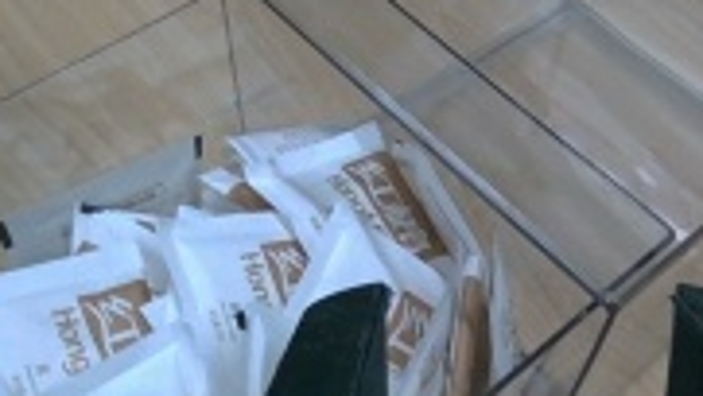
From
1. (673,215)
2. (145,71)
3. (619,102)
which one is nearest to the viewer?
(145,71)

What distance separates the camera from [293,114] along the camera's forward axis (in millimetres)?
288

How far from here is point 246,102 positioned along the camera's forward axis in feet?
0.96

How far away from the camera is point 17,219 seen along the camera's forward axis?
259mm

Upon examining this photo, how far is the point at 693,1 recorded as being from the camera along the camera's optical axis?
35.7 centimetres

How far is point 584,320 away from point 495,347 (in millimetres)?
51

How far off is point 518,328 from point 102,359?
11.9 centimetres

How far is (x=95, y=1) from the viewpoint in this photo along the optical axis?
0.41 m

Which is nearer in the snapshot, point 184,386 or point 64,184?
point 184,386

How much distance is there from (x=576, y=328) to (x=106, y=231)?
0.14 m

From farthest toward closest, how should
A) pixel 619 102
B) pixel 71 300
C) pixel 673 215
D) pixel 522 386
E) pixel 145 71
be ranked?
pixel 619 102 → pixel 673 215 → pixel 145 71 → pixel 71 300 → pixel 522 386

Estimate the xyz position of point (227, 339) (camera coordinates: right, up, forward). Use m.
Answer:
(-0.032, -0.038, 0.227)

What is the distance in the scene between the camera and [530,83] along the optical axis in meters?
0.38

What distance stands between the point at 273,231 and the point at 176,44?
2.36 inches

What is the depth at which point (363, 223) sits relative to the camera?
0.25m

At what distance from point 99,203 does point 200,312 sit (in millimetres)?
61

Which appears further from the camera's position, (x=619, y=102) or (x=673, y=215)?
(x=619, y=102)

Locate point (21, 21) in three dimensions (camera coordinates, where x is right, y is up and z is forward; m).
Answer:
(-0.141, 0.075, 0.396)

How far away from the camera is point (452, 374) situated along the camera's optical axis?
220 mm

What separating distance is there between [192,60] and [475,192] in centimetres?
10.7

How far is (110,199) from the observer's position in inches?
10.81

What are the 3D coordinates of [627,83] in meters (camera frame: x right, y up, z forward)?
(0.125, 0.052, 0.379)
